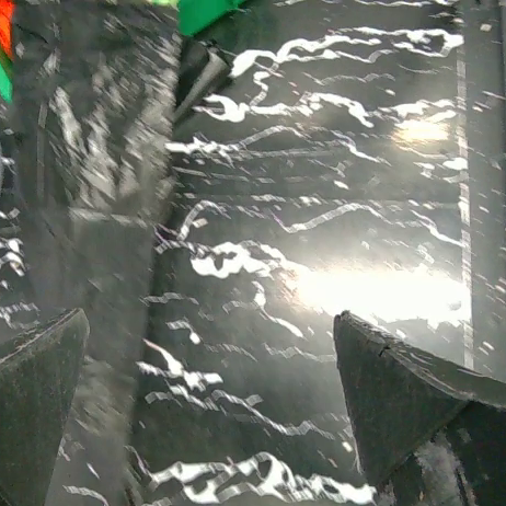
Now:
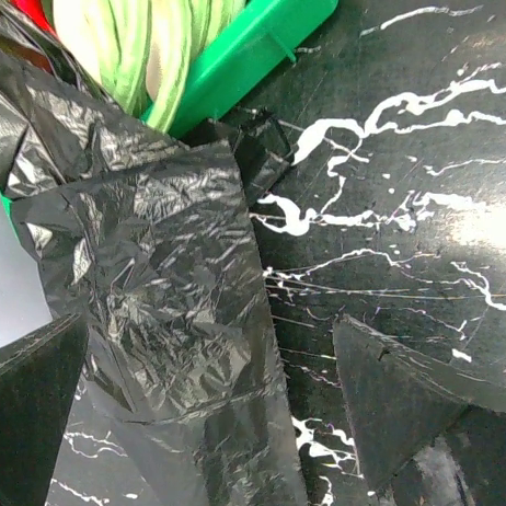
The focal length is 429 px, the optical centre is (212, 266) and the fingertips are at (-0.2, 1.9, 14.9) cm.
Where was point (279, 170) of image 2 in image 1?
[221, 79]
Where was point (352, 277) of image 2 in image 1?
[271, 144]
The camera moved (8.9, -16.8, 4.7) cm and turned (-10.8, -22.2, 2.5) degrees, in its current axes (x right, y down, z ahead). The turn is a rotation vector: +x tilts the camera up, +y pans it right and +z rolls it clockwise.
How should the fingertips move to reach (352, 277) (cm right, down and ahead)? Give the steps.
In image 1: (271, 144)
Lens distortion: small
Without the rotation = (271, 144) rotated by (10.8, 22.2, -2.5) degrees = (465, 16)
Disparity in y = 16 − 277 = -261 px
Pixels from centre = 16 − 266 = -250 px
Depth = (focal length × move down − pixels from centre × move ahead) ÷ disparity = (429 × (-16.8) − (-250) × 4.7) ÷ (-261) = (-7207.2 − (-1175)) ÷ (-261) = -6032.2 ÷ (-261) = 23.1 cm
Right of the camera = (x − centre x) × depth ÷ focal length = (352 − 212) × 23.1 ÷ 429 = 7.5 cm
Down from the camera = (y − centre y) × depth ÷ focal length = (277 − 266) × 23.1 ÷ 429 = 0.6 cm
Offset = (right, down, depth) − fingertips = (7.5, 0.6, 23.1) − (-0.2, 1.9, 14.9) = (7.7, -1.3, 8.2) cm
Between the fingers? no
